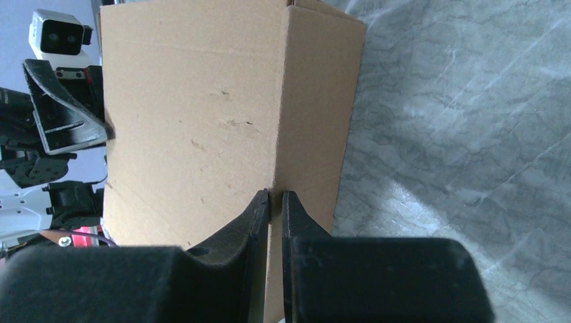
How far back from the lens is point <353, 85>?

16.6 centimetres

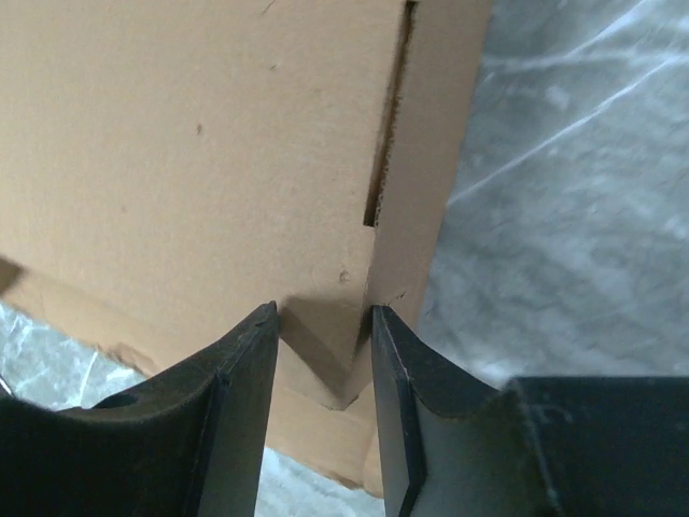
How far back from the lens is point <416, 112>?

13.7 centimetres

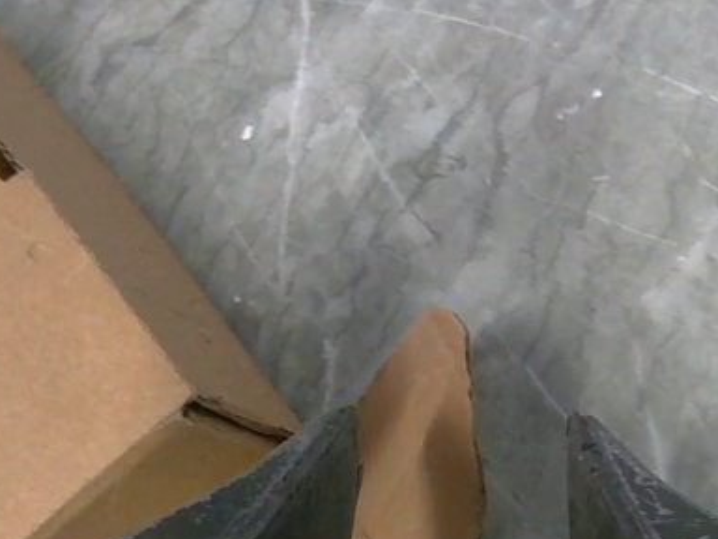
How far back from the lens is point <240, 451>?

15.9 centimetres

